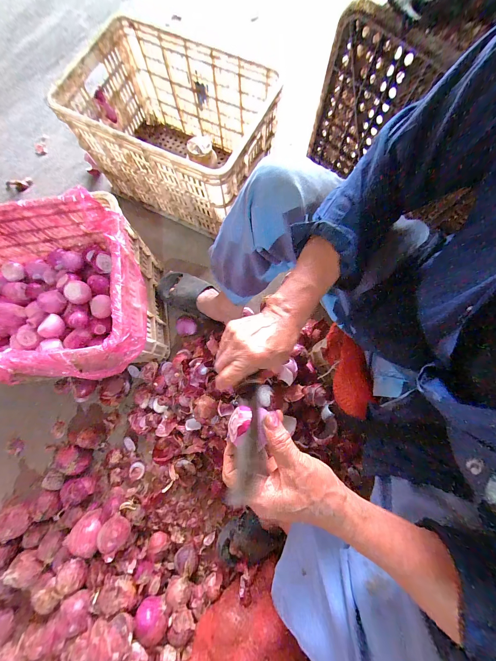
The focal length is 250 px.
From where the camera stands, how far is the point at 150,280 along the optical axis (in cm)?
69.9

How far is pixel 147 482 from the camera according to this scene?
27.02 inches

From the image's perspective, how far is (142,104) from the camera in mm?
858

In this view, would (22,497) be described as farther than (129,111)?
No

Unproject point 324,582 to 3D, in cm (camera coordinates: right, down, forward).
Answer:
(11.4, 37.5, 36.6)

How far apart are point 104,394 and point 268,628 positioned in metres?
0.662

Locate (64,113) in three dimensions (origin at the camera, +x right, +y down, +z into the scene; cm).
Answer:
(-45.5, -53.7, 60.8)

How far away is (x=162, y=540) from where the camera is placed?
0.640 metres

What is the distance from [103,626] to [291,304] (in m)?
0.793

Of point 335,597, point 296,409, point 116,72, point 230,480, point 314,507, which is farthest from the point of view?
point 116,72

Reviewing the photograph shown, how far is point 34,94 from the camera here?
103.3 centimetres

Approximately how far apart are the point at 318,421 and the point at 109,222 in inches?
25.85

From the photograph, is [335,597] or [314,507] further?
[335,597]

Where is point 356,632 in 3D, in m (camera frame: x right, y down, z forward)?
(0.122, 0.339, 0.276)

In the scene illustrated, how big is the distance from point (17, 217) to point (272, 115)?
67.5 cm

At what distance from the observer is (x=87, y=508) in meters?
0.666

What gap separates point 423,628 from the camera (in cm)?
24.8

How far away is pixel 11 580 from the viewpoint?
594 millimetres

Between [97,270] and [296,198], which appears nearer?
[296,198]

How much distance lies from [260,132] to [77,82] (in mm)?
538

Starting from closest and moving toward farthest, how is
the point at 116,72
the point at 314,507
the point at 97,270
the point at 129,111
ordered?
the point at 314,507 < the point at 97,270 < the point at 116,72 < the point at 129,111

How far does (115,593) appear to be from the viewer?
552mm

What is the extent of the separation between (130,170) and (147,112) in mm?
348
